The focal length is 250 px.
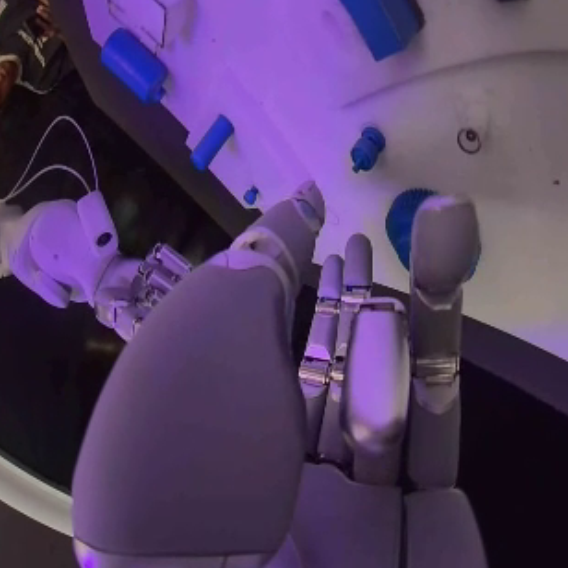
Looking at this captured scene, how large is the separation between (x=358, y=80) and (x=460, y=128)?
1.80 inches

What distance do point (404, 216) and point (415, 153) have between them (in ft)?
0.104

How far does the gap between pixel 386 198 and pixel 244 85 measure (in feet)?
0.368

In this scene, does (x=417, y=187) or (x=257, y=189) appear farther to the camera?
(x=257, y=189)

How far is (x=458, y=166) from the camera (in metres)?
0.099

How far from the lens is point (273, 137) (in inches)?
6.98

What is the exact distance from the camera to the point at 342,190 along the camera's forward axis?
18.2cm

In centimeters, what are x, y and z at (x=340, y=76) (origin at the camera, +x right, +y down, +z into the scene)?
(2.6, -7.6, 10.0)

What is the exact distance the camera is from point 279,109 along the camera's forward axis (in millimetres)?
154

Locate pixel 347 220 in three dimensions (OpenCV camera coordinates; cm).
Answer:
(5.4, -4.4, 21.0)

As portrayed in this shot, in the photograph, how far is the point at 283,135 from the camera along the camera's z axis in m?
0.173

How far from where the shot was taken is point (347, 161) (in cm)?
15.3

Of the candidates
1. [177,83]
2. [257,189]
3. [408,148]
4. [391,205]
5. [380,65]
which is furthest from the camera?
[257,189]

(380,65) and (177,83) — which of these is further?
(177,83)

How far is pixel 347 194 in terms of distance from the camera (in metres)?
0.180

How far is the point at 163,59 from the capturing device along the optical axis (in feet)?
0.568

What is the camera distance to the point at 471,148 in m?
0.076

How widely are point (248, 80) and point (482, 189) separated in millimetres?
145

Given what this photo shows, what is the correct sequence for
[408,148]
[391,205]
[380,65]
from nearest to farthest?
1. [380,65]
2. [408,148]
3. [391,205]

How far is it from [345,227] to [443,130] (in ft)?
0.431

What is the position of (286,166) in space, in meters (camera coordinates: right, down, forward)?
(0.003, -0.075, 0.194)

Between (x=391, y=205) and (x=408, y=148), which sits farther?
(x=391, y=205)

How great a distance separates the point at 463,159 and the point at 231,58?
0.140m
